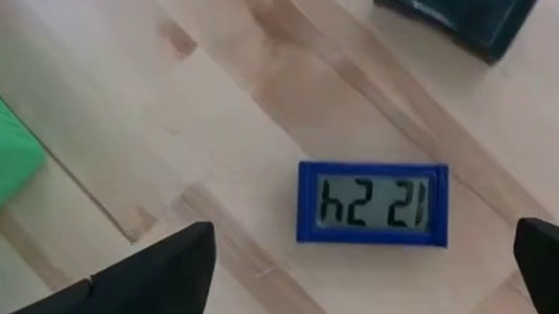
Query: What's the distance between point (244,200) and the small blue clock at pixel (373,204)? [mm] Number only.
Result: 60
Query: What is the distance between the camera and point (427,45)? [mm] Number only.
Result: 189
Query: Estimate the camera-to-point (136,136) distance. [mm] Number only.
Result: 215
